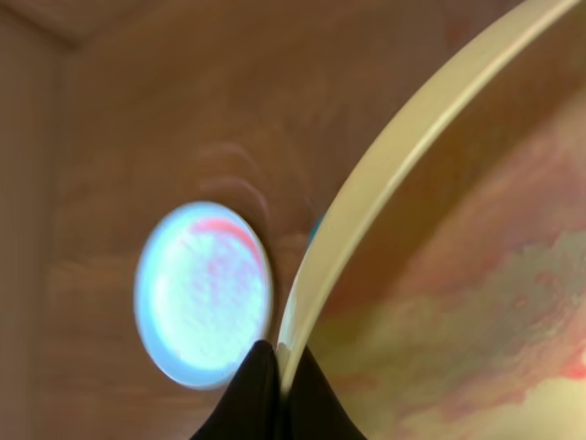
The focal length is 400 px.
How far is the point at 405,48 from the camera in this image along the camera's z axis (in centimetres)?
35.1

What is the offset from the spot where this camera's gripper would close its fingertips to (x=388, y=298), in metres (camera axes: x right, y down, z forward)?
(0.029, -0.013, 0.012)

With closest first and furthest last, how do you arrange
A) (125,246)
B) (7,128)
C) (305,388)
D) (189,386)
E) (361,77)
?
(305,388) → (361,77) → (189,386) → (125,246) → (7,128)

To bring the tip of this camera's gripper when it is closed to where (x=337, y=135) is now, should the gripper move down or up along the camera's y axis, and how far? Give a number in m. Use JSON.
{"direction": "up", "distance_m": 0.114}

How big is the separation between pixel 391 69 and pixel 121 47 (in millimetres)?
457

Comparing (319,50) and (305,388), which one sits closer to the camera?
(305,388)

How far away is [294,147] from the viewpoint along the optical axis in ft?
1.313

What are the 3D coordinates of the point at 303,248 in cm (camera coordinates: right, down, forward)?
(0.9, 2.7, 37.5)

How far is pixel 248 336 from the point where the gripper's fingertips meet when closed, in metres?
0.308

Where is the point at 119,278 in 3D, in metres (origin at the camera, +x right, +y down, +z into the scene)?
(-0.235, 0.078, 0.525)

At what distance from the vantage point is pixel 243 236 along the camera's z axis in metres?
0.405

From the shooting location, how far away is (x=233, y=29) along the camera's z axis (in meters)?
0.475

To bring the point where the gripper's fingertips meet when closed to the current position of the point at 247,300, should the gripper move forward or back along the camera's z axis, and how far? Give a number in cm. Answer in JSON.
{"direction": "forward", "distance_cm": 30.3}

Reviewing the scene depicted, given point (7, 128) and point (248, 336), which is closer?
point (248, 336)

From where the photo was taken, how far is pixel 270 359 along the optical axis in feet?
0.266

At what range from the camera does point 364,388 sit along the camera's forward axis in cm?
11.6

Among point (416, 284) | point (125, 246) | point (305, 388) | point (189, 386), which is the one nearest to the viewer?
point (305, 388)

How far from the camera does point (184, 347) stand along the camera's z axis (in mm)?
434

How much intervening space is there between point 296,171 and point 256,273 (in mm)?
108

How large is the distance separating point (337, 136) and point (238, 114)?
134mm

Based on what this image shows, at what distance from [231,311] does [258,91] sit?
239 millimetres

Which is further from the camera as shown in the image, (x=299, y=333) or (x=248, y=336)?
(x=248, y=336)

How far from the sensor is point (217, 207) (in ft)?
1.376

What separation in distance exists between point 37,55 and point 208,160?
429 mm

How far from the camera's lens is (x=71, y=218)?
613 mm

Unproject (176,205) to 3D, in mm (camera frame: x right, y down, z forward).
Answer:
(-143, -17, 483)

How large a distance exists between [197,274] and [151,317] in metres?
0.082
